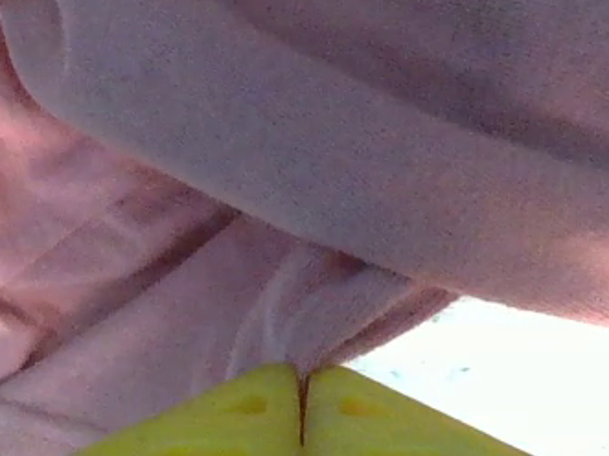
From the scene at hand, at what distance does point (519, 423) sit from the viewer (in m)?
0.186

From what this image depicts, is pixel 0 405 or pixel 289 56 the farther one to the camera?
pixel 0 405

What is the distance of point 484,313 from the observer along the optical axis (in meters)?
0.177

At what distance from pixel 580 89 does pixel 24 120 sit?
122 mm

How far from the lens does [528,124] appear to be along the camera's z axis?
0.134 m

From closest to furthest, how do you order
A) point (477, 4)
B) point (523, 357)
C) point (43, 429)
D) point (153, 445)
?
point (153, 445) → point (477, 4) → point (523, 357) → point (43, 429)

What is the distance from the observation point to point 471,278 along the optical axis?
0.435 ft

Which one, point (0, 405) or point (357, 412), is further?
point (0, 405)

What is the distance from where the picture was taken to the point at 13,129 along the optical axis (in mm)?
167

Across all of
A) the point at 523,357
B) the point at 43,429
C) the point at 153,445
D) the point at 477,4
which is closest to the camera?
the point at 153,445

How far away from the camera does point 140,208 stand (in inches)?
6.80

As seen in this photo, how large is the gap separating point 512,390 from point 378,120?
0.084m

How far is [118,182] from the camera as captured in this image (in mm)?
170

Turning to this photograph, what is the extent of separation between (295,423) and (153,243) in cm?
10.5

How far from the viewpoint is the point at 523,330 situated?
0.581ft

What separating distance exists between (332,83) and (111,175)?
60 mm

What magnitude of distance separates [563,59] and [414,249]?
44 mm

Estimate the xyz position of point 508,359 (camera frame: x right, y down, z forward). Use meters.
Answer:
(0.050, 0.032, 0.180)

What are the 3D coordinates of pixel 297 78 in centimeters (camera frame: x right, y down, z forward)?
(-0.1, -3.1, 14.5)

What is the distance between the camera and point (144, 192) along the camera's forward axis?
17.0 cm

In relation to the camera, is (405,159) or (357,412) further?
(405,159)

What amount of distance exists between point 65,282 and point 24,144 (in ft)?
0.122

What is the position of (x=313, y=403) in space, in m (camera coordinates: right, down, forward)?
(0.001, 0.019, 0.083)
